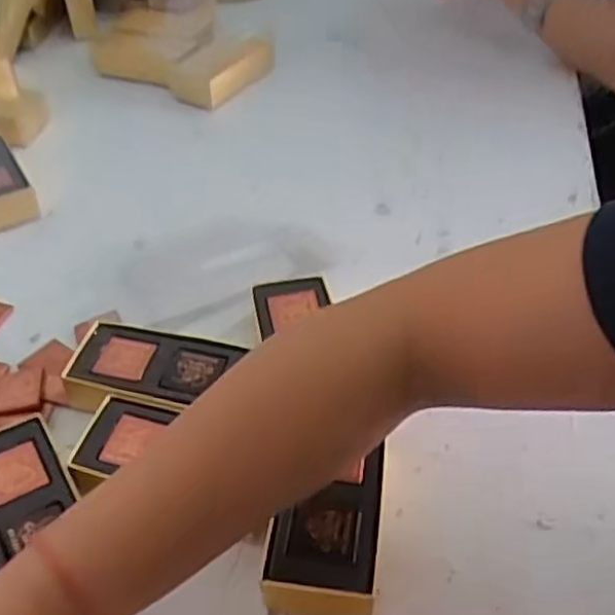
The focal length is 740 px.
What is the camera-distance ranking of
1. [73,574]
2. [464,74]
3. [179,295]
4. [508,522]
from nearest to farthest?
[73,574] → [508,522] → [179,295] → [464,74]

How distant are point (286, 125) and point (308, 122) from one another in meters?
0.027

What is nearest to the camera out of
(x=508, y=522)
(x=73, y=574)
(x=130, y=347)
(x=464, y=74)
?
(x=73, y=574)

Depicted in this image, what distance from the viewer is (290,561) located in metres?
0.363

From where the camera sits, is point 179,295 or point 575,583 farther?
point 179,295

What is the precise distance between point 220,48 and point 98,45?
15.3 centimetres

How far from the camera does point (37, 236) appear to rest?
624mm

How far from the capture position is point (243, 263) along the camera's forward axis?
58.0 centimetres

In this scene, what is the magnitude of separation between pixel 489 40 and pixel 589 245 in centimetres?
61.2

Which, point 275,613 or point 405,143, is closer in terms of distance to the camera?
point 275,613

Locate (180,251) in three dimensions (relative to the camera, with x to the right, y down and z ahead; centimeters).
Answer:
(-10.7, -4.7, 61.8)

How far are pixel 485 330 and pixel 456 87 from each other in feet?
1.939

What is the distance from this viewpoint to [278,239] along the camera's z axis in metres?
0.608

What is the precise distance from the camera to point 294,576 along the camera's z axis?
0.360 metres

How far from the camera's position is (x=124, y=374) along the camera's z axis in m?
0.463

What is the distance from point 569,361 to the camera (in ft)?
1.070

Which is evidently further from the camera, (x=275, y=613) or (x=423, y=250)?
(x=423, y=250)

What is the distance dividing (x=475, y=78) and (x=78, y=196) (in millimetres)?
468

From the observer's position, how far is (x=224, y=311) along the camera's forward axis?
1.801ft

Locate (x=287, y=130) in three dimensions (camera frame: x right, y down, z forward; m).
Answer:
(-0.024, -0.210, 0.881)

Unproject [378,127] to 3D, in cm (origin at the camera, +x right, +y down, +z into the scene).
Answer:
(8.4, -21.3, 88.6)

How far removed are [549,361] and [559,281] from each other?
35 mm

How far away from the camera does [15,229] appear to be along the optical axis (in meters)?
0.627
